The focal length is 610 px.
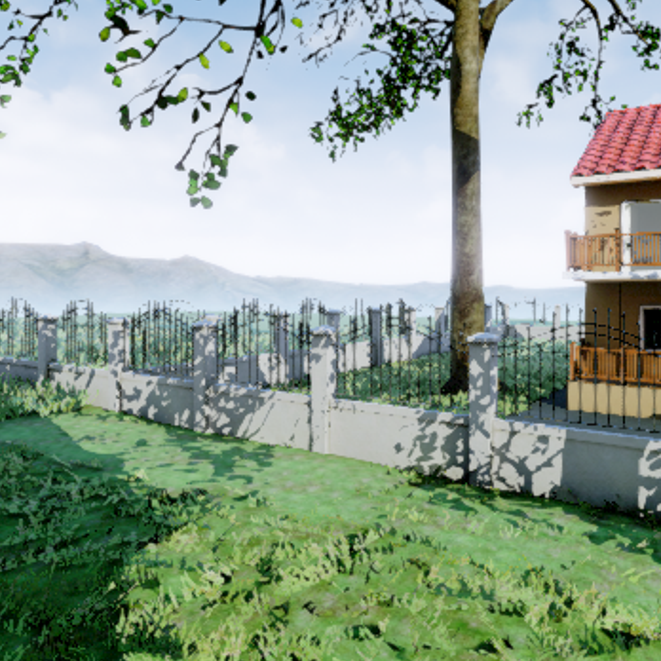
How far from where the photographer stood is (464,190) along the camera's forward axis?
18224mm

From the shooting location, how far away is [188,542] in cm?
719

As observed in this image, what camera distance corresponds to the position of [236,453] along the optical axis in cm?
1147

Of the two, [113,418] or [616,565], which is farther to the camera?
[113,418]

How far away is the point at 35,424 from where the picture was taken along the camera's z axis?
1375 cm

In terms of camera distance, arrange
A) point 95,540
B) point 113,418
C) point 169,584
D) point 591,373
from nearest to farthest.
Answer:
point 169,584, point 95,540, point 113,418, point 591,373

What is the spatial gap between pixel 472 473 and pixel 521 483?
2.53 feet

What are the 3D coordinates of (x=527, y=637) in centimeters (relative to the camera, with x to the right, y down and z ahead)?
(164, 253, 526)

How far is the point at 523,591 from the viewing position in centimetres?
611

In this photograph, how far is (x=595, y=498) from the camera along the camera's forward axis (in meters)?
9.04

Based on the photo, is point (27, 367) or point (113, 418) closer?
point (113, 418)

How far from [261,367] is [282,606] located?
563 inches

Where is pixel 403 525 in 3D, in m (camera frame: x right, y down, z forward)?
(0.94, 2.46, 7.98)

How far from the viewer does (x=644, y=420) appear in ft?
51.4

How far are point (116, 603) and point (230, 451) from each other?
18.4ft

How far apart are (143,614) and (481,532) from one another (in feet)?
13.6

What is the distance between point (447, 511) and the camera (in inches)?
325

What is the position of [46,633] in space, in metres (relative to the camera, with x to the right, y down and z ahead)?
(-2.39, 2.53, 5.33)

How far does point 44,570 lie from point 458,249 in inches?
579

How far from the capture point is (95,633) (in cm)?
538

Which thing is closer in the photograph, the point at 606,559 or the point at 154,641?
the point at 154,641

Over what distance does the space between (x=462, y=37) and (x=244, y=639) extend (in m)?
17.6

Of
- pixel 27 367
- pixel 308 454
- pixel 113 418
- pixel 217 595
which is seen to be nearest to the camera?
pixel 217 595
